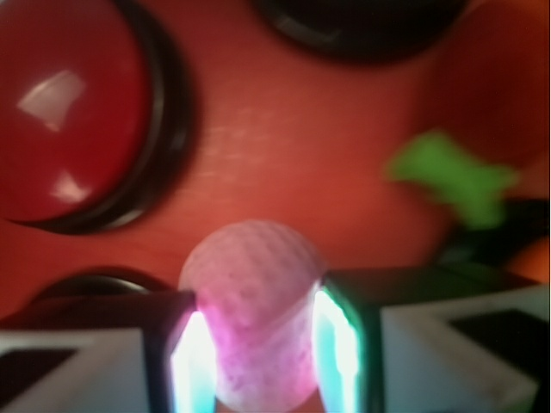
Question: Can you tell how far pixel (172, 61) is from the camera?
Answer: 0.089 metres.

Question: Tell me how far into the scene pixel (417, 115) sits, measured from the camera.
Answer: 0.098 metres.

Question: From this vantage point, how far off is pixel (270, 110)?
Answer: 0.100 metres.

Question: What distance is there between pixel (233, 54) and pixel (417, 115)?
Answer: 0.069 metres.

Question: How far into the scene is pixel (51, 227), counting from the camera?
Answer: 0.091 metres.

